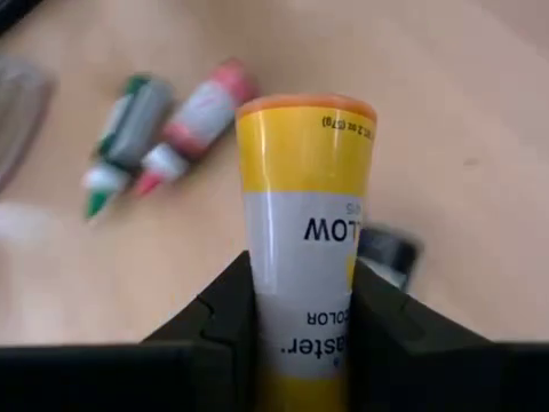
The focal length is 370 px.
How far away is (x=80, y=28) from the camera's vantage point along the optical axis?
0.381 meters

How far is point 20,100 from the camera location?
342mm

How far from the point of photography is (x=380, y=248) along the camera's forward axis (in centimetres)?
20.3

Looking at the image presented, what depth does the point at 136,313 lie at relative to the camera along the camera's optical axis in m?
0.271

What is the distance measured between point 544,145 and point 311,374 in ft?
0.735

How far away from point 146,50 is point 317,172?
329mm

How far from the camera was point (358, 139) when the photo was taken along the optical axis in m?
0.077

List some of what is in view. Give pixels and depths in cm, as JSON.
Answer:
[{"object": "yellow tube", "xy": [307, 218], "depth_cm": 7.4}]

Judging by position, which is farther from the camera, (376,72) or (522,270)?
(376,72)

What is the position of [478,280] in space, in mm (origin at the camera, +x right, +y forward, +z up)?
(116, 215, -43)

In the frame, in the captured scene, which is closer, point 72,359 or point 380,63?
point 72,359

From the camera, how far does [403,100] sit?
10.12 inches

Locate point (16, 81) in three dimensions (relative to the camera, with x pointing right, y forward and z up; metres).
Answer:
(-0.245, 0.338, 0.118)

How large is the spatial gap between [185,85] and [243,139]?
0.263 m

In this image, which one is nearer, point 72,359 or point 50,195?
point 72,359

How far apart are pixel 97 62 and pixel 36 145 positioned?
10.2 centimetres

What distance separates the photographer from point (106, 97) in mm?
340

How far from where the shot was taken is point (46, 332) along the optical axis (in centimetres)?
29.0
